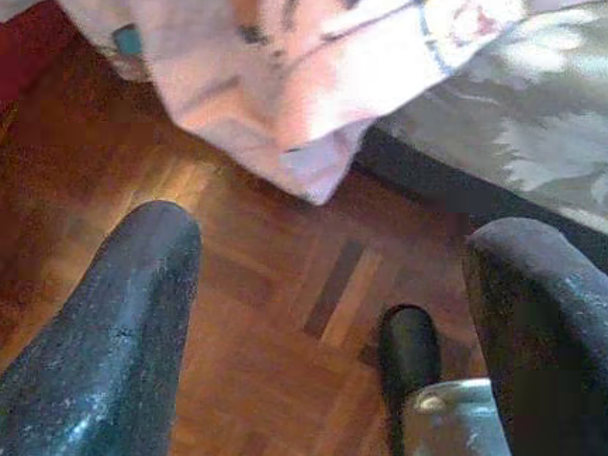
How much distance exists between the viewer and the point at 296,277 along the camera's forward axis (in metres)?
0.719

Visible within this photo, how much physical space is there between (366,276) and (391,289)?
1.37 inches

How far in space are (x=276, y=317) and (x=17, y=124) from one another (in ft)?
1.375

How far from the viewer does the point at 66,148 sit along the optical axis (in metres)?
0.734

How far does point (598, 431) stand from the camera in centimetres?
6.5

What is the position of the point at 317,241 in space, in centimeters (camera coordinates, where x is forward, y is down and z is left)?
(72.0, 1.7, -1.5)

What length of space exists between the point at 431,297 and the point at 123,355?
0.678 meters

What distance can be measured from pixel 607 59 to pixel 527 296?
0.930 feet

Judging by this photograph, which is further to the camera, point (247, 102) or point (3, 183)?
point (3, 183)

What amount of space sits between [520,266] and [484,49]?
0.872 ft

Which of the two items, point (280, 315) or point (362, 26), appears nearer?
point (362, 26)

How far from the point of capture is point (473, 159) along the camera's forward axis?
0.460 m

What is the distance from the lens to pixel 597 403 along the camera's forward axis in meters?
0.065

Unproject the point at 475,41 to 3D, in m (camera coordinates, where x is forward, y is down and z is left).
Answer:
(0.293, -0.096, -0.087)

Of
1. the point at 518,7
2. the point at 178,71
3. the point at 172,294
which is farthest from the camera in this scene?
the point at 178,71

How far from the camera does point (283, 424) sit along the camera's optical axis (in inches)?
28.13

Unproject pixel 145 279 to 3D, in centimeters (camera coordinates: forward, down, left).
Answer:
(7.4, 0.7, 2.1)

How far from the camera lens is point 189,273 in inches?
3.74

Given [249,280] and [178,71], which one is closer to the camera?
[178,71]

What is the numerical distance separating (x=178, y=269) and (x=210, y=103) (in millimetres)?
318

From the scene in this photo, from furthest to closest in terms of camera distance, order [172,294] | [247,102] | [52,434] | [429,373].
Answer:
[429,373], [247,102], [172,294], [52,434]

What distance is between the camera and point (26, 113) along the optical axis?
0.734m

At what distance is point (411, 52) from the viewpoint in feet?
0.910
